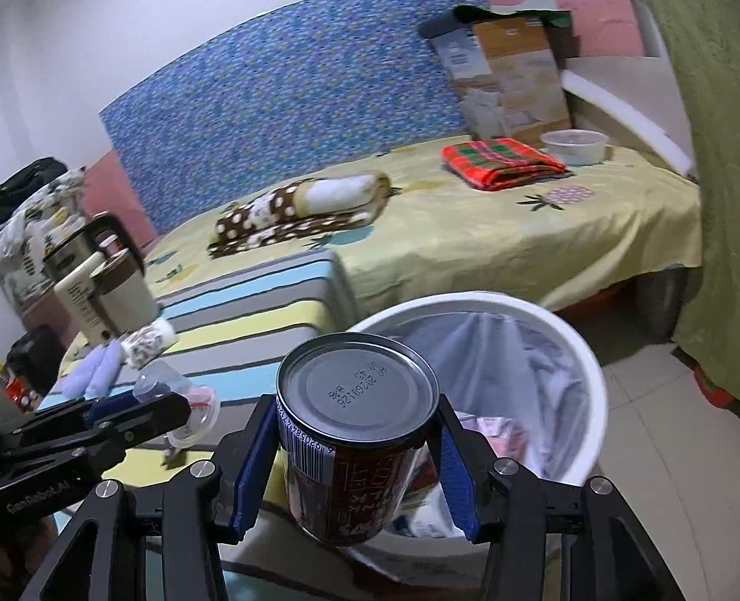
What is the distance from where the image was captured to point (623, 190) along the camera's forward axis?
1.973 feet

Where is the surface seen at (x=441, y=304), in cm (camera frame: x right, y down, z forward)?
(7.1, 0.3, 33.0)

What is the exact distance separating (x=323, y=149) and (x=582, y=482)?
1.53 metres

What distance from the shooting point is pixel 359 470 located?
0.09 metres

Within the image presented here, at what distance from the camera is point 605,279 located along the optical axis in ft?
1.91

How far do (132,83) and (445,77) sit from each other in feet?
4.99

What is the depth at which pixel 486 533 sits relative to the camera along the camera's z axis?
0.06 metres

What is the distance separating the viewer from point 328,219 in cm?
82.5

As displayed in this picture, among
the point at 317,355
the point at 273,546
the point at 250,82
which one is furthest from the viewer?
the point at 250,82

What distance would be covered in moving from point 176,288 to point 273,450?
886 mm

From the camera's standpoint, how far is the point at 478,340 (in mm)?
324

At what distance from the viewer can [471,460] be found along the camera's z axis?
0.262 feet

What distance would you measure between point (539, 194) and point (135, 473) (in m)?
0.87

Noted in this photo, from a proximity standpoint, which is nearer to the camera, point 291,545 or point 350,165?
point 291,545

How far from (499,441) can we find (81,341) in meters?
1.10

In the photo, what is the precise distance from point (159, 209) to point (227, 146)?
1.692 feet

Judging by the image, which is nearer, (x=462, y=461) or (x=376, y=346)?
(x=462, y=461)

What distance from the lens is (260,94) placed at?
1.25 meters

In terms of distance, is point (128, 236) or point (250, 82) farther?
point (250, 82)

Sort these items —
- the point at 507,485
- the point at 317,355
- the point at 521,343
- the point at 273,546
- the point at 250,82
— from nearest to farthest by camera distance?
the point at 507,485
the point at 317,355
the point at 273,546
the point at 521,343
the point at 250,82

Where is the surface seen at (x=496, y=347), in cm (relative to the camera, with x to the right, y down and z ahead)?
(12.5, 4.4, 31.5)

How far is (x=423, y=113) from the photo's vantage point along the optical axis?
133.8 cm

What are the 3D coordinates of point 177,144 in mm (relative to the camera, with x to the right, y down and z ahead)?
(-912, -778, 1322)
